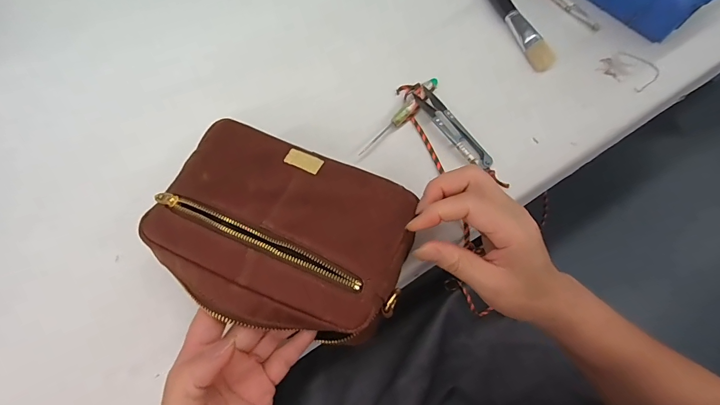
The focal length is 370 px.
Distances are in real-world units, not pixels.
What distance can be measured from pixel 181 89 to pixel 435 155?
33.2cm

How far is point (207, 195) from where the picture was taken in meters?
0.263

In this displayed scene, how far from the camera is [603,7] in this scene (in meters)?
0.421

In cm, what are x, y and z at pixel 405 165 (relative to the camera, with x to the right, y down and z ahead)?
(4.3, -3.5, 35.4)

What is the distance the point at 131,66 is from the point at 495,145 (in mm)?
443

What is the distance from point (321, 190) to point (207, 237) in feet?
0.272

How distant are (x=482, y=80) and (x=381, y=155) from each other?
167 mm

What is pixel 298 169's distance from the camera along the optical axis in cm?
27.3

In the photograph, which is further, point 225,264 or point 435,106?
point 435,106

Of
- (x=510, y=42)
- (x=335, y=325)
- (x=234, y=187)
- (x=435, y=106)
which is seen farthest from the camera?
(x=510, y=42)

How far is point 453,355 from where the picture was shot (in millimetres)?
478

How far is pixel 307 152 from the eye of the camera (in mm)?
286

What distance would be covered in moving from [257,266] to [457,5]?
15.21 inches

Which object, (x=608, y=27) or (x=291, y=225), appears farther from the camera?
(x=608, y=27)

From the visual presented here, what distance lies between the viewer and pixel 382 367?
1.609 ft

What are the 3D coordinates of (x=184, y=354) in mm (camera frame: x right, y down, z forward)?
(-107, 93, 227)

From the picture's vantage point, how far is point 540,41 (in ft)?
1.281

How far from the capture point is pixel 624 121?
374mm

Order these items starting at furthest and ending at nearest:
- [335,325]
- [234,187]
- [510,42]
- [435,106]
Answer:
[510,42], [435,106], [234,187], [335,325]

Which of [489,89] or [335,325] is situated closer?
[335,325]

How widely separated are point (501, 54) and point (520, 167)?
12.7cm

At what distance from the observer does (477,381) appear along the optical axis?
458mm

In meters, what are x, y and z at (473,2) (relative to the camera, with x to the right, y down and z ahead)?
(0.132, -0.233, 0.433)
